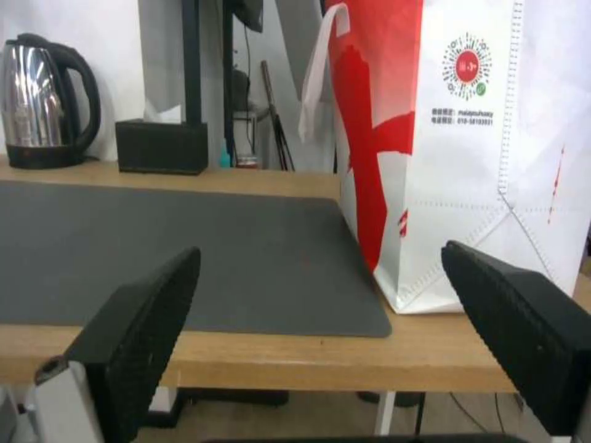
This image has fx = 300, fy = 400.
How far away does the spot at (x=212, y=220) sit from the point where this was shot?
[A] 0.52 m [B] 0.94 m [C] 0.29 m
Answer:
[A]
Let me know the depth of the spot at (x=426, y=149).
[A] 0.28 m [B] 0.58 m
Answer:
[A]
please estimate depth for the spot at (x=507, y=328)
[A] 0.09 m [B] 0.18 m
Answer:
[A]
